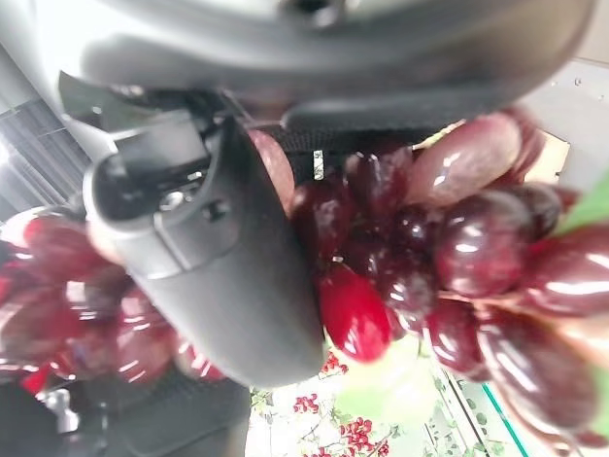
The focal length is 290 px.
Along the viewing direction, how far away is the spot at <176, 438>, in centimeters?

11.6 cm.

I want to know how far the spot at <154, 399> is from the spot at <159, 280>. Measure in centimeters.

8.7 cm.

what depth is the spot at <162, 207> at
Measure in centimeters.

5.9 cm.

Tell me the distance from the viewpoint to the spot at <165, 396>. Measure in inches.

4.7 in.

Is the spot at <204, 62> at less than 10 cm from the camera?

Yes.

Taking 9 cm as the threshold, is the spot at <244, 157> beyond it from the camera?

No.

